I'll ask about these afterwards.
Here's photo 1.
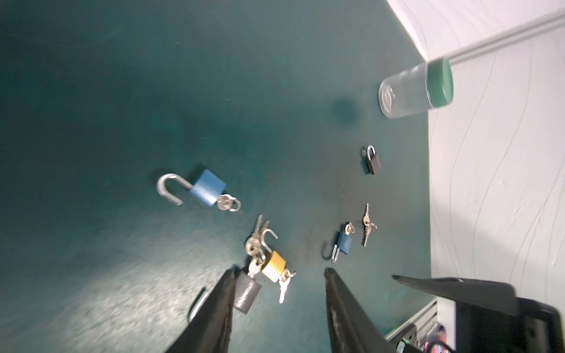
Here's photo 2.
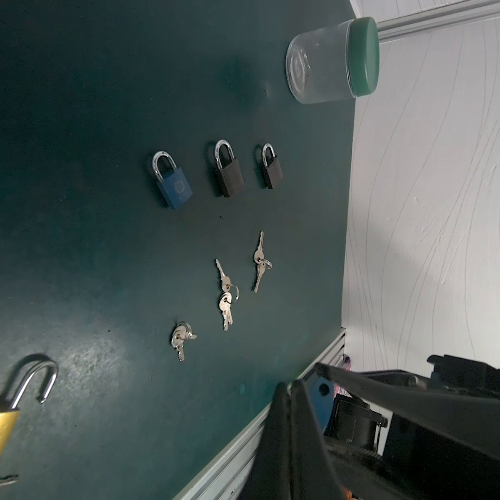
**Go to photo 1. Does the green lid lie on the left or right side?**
right

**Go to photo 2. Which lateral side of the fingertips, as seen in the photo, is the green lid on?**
right

